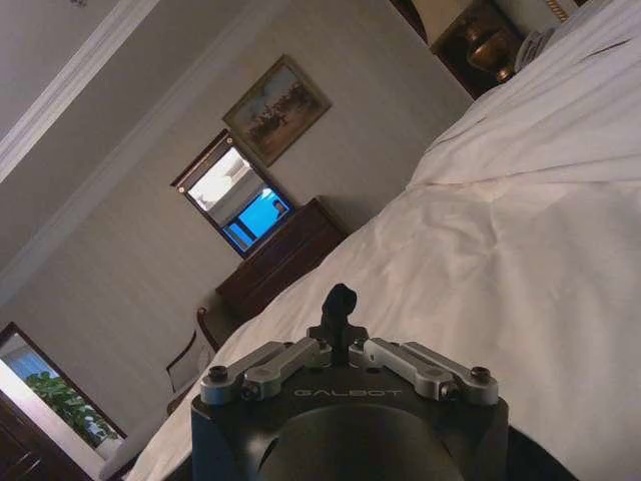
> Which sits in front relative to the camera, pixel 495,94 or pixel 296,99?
Pixel 495,94, I think.
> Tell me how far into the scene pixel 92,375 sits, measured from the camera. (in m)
About 3.94 meters.
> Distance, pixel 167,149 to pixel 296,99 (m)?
That's roughly 1.27 meters.
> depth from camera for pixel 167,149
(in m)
3.58 meters or so.
